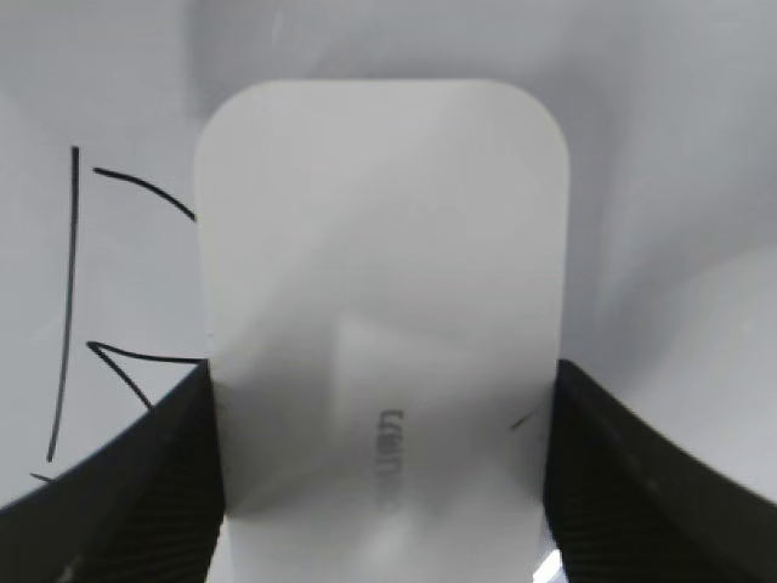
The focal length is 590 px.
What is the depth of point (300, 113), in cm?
9.1
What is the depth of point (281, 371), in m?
0.10
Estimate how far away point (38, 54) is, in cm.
12.1
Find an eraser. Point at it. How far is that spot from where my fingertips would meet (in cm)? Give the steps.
Where the fingertips would meet: at (385, 394), depth ≈ 12.1 cm
Eraser: at (381, 269), depth ≈ 9.6 cm
Ahead = object depth − fingertip depth = 9.6 − 12.1 = -2.5 cm
Right of the fingertips ≈ 0.0 cm
Down from the fingertips ≈ -2.5 cm
Distance = √(ahead² + right² + down²) = √((-2.5)² + 0.0² + (-2.5)²) = 3.5 cm
